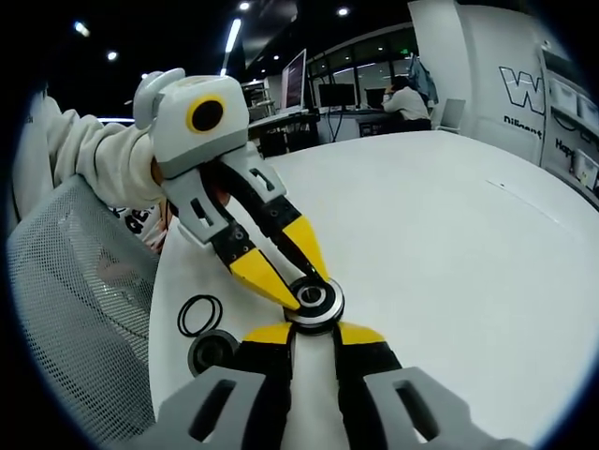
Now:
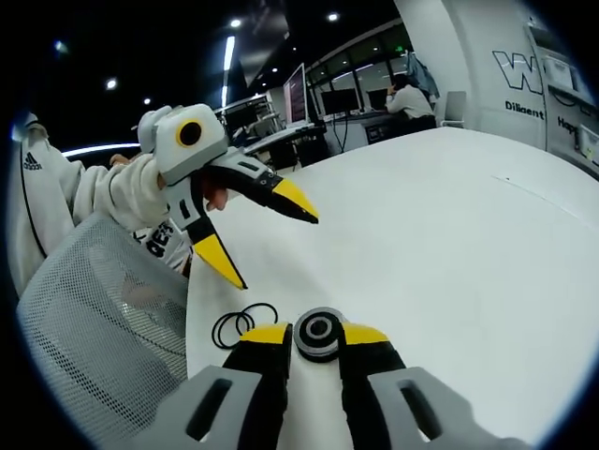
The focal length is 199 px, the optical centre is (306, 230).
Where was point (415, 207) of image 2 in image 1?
[408, 201]
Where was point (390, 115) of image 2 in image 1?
[386, 114]
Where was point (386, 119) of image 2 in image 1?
[381, 118]
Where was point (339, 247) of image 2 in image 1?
[324, 235]
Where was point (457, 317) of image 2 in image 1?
[453, 321]
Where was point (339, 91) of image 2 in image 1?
[337, 85]
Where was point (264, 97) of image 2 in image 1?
[261, 83]
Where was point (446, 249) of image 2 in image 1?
[442, 248]
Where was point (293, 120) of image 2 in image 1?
[287, 106]
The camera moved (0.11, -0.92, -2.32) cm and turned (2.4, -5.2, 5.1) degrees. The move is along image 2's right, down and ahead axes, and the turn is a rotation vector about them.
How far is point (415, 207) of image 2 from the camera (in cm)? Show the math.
Match in image 1: (408, 201)
Lens distortion: too large to triangulate
Estimated depth ~ 25.8 cm
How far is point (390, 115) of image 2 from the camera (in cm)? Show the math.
Match in image 1: (386, 114)
Lens distortion: too large to triangulate
Estimated depth ~ 164.4 cm
